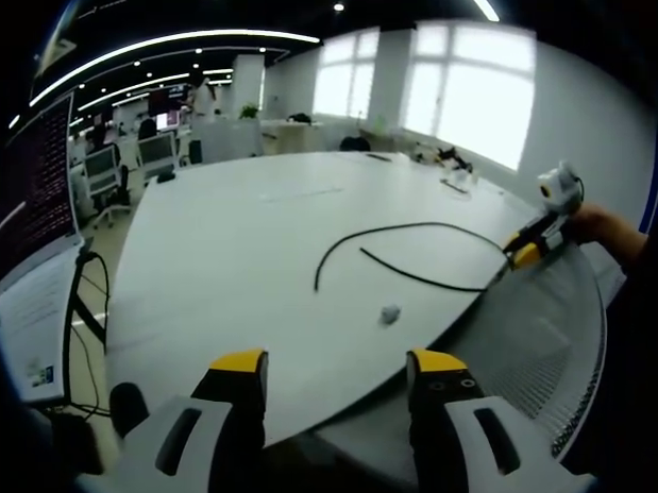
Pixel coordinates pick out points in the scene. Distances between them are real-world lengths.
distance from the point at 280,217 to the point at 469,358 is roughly 0.532 m
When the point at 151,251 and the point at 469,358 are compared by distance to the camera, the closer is the point at 469,358.
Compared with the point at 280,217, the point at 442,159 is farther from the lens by 1.000 m.
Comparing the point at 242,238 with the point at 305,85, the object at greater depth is the point at 305,85.
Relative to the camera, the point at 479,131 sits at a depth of 1.788 m.
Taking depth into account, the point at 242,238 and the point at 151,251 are 0.237 m apart.
